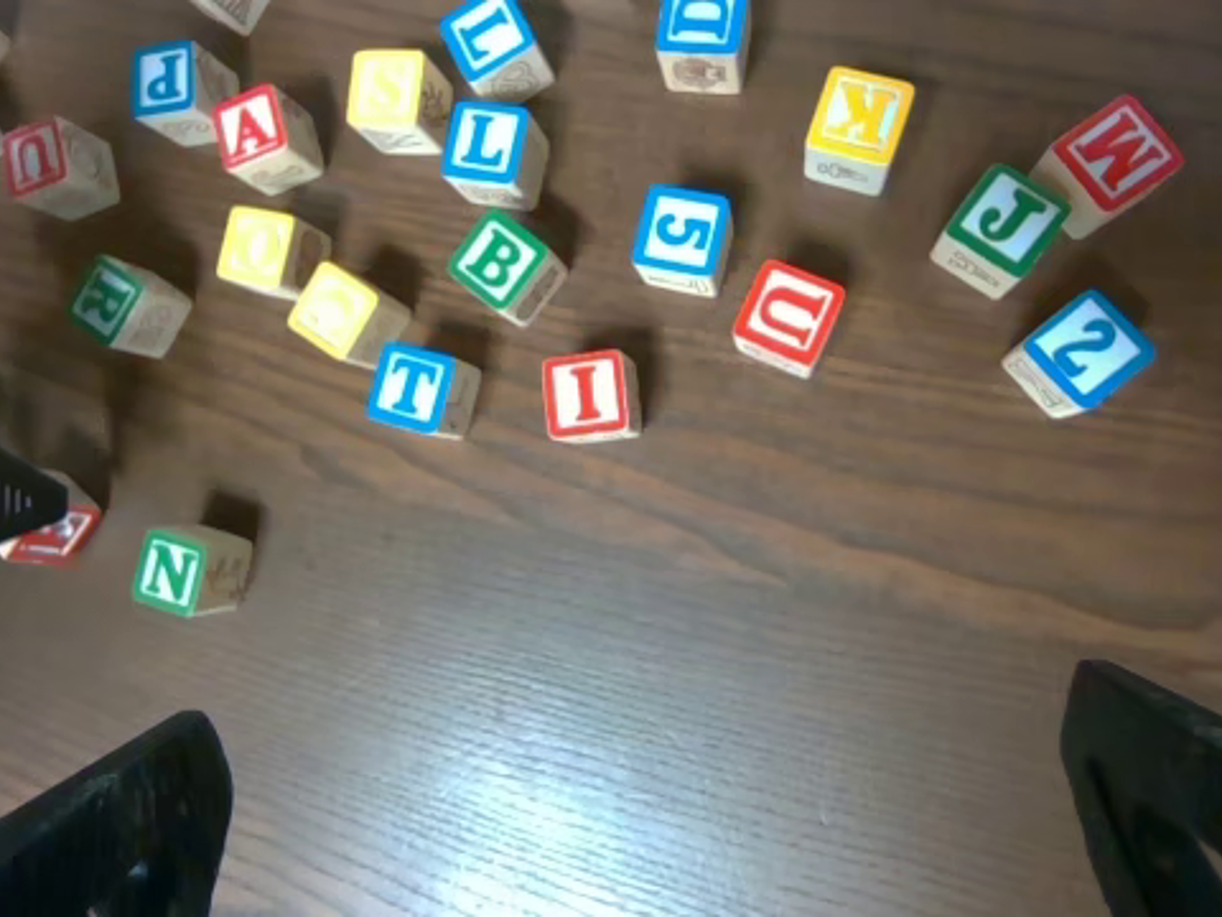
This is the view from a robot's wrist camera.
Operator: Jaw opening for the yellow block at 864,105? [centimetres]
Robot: Looks like 3.0 centimeters.
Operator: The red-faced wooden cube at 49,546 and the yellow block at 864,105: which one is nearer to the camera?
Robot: Closer: the yellow block
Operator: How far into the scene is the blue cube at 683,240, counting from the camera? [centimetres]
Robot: I'd estimate 29.3 centimeters.
